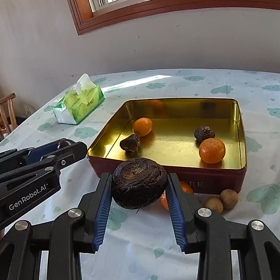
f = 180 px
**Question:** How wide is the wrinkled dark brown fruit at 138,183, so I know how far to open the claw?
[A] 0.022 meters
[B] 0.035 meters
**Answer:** [B] 0.035 meters

